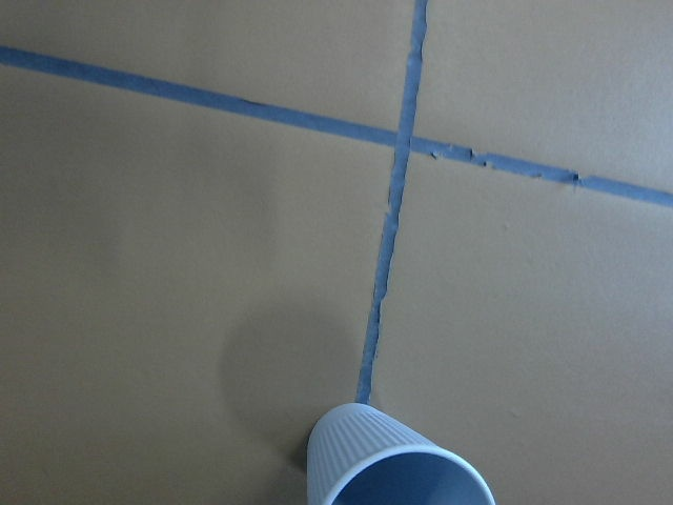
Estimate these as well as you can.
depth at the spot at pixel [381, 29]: 12.3 inches.
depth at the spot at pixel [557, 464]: 13.3 inches.
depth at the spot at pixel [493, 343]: 13.0 inches.
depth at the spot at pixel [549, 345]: 13.3 inches.
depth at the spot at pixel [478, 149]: 12.9 inches.
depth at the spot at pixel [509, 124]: 13.0 inches.
